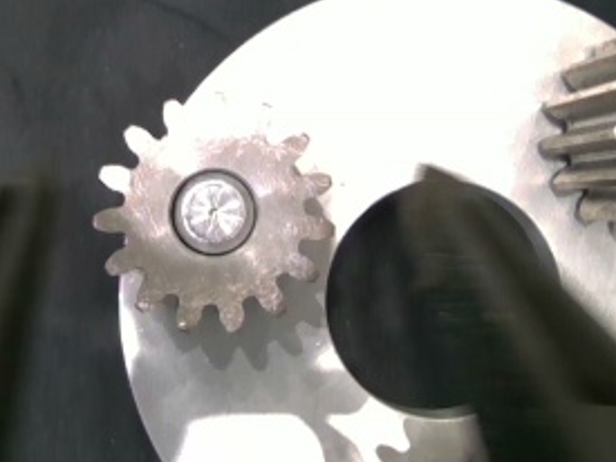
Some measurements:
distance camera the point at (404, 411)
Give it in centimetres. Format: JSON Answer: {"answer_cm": 16.4}
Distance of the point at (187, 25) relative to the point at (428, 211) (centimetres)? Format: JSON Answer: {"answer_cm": 7.3}
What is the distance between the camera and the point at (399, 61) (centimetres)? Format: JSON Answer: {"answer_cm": 16.1}
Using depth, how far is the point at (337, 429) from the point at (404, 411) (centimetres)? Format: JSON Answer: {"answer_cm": 1.5}
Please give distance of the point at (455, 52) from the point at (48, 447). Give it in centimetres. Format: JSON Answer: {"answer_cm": 12.4}
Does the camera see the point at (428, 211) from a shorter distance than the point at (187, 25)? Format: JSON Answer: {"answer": true}
